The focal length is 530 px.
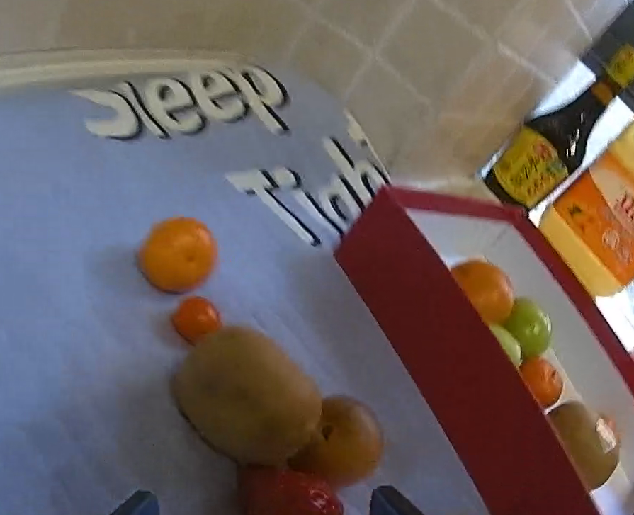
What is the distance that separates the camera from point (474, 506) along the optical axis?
0.28 m

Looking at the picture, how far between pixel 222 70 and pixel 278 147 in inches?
3.33

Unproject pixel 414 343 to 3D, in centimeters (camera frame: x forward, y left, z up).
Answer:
(33.2, -6.3, -5.4)

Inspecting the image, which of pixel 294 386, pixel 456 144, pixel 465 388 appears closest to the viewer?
pixel 294 386

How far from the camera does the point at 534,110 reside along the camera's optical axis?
1.969ft

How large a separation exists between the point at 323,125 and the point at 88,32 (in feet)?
0.67

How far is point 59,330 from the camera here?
0.727 ft

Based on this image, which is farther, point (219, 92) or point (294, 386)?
point (219, 92)

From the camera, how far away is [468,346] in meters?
0.30

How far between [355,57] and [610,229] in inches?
14.64

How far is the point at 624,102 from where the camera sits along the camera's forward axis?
0.57 m

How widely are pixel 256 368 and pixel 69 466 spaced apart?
0.09 meters

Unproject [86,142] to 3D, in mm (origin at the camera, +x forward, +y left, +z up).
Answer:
(316, 145, 80)

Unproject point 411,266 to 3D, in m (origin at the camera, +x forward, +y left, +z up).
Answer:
(0.335, -0.060, -0.005)

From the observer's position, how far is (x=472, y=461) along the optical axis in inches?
11.66

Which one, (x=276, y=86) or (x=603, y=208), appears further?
(x=603, y=208)

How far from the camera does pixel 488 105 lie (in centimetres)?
47.3

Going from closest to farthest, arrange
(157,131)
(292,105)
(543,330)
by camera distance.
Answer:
(157,131), (543,330), (292,105)

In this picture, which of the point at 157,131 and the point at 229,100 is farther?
the point at 229,100

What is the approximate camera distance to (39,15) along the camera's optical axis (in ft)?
0.99

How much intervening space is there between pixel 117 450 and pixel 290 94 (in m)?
0.33

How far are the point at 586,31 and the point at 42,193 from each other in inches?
21.43

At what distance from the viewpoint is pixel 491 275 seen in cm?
38.2
